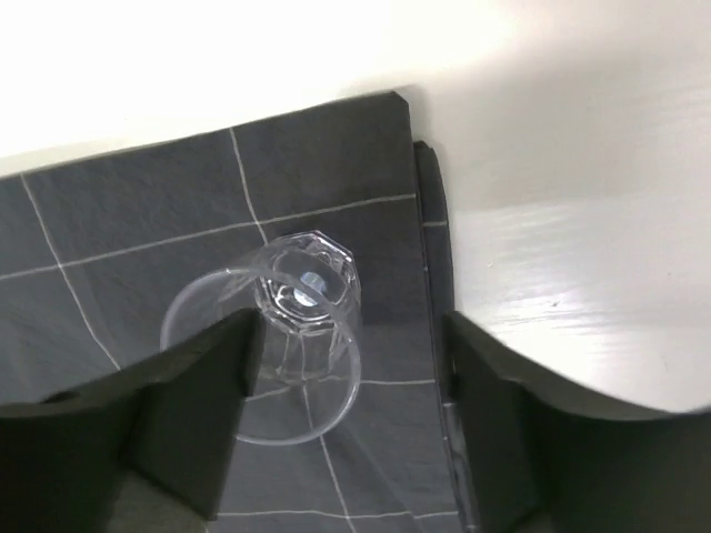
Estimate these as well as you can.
How far does the camera sit from pixel (508, 37)? -> 15.6 centimetres
The dark grey grid cloth seen at (133, 223) and pixel (224, 128): distance? -> 6.1 centimetres
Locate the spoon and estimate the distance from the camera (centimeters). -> I can't see the spoon here.
Camera-to-pixel (603, 368) range? -> 19.9 centimetres
